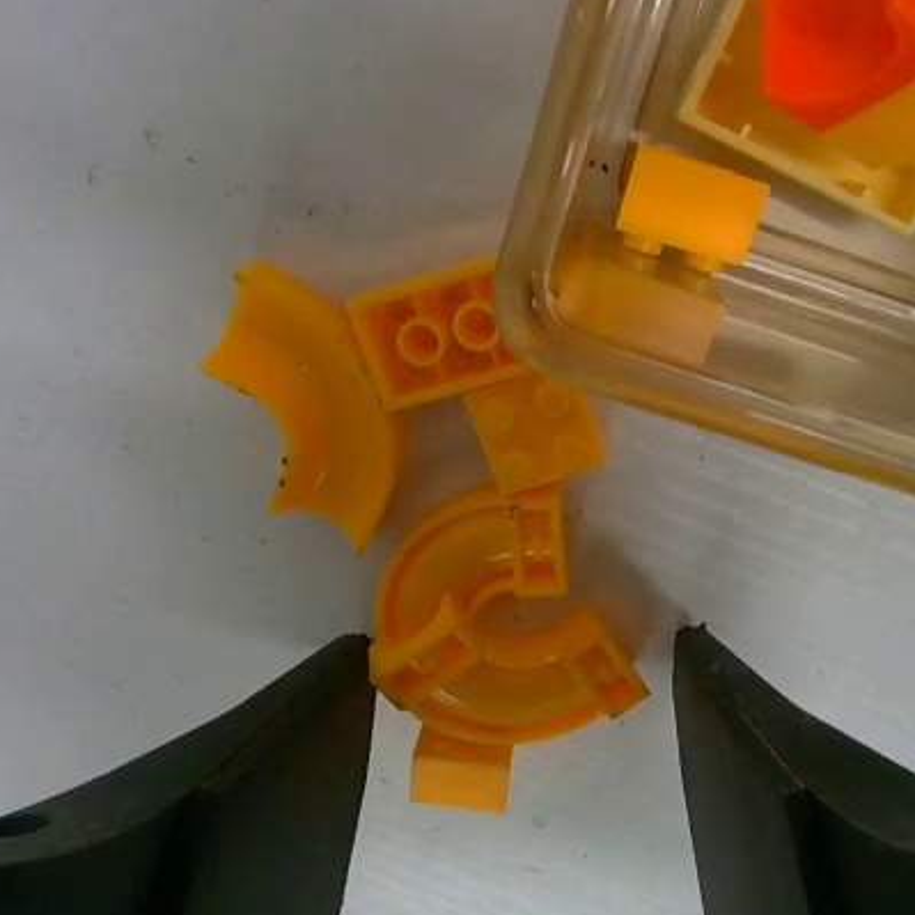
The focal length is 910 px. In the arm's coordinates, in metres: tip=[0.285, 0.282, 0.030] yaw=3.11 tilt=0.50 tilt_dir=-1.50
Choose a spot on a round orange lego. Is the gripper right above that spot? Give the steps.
Round orange lego: at (494, 666)
Going straight down, the gripper lands at: (523, 651)
Error right in the picture ≈ -0.004 m
Error up in the picture ≈ 0.001 m
Picture right, in the arm's axes = (cos(yaw), sin(yaw)) = (cos(3.11), sin(3.11)) = (-1.000, 0.032)
Picture up, in the arm's axes = (-sin(yaw), cos(yaw)) = (-0.032, -1.000)
Move = error right × picture right + error up × picture up = -0.004 × (-1.000, 0.032) + 0.001 × (-0.032, -1.000) = (0.004, -0.001) m
Target = tip + move = (0.285, 0.282) + (0.004, -0.001) = (0.289, 0.281) m
Length of the move = √(0.004² + (-0.001)²) = 0.004 m
Lined up (within 0.02 m)? 0.004 < 0.02, so yes
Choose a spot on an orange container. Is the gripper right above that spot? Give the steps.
Orange container: at (574, 299)
Going straight down, the gripper lands at: (523, 651)
Error right in the picture ≈ 0.011 m
Error up in the picture ≈ 0.064 m
Picture right, in the arm's axes = (cos(yaw), sin(yaw)) = (cos(3.11), sin(3.11)) = (-1.000, 0.032)
Picture up, in the arm's axes = (-sin(yaw), cos(yaw)) = (-0.032, -1.000)
Move = error right × picture right + error up × picture up = 0.011 × (-1.000, 0.032) + 0.064 × (-0.032, -1.000) = (-0.013, -0.064) m
Target = tip + move = (0.285, 0.282) + (-0.013, -0.064) = (0.272, 0.218) m
Length of the move = √((-0.013)² + (-0.064)²) = 0.065 m
Lined up (within 0.02 m)? 0.065 ≥ 0.02, so no
